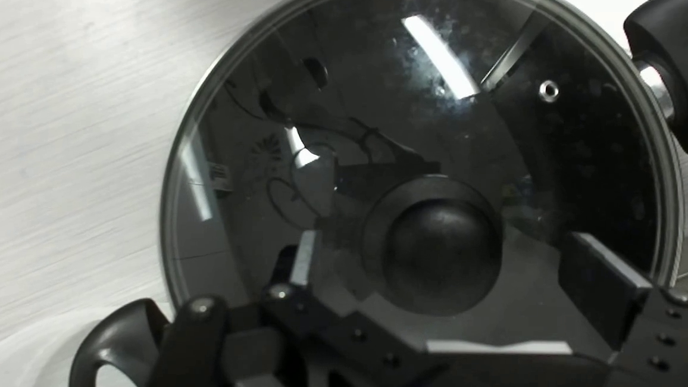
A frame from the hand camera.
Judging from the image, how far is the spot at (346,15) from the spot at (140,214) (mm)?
213 mm.
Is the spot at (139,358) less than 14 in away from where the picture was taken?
Yep.
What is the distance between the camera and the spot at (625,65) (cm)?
19.3 cm.
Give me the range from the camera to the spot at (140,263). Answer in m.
0.322 m.
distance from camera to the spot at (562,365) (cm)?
9.1 cm.
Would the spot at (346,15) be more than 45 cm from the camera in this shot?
Nope.
